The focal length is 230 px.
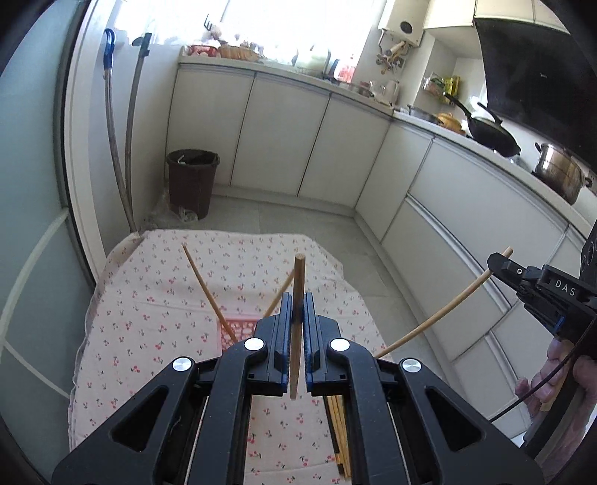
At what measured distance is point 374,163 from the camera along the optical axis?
4.311 ft

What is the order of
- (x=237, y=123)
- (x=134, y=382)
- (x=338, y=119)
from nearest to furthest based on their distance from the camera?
(x=134, y=382) < (x=237, y=123) < (x=338, y=119)

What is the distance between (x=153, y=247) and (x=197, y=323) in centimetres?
24.9

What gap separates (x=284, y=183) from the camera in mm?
1310

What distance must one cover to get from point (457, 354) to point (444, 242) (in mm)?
450

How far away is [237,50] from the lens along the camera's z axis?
852mm

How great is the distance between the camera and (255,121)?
1045 millimetres

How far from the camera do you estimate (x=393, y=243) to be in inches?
43.68

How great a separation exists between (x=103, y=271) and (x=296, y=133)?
42.44 inches

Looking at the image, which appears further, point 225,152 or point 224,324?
point 225,152

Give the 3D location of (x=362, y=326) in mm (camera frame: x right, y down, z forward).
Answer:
(148, 191, 493)

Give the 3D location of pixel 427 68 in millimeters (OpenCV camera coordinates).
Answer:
(929, -1265, 1103)

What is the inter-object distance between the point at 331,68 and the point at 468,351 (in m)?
1.80

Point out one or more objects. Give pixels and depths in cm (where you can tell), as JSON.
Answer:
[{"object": "cherry-print cloth", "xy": [149, 299], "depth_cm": 38.2}, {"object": "brown bin", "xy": [192, 182], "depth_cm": 90.5}, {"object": "pink holder", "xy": [235, 330]}, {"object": "chopstick", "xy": [297, 299], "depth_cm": 12.0}]

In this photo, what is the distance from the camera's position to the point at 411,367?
6.5 centimetres

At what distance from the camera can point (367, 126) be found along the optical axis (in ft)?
3.80

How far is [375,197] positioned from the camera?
1.29 meters

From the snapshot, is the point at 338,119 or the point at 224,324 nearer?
the point at 224,324
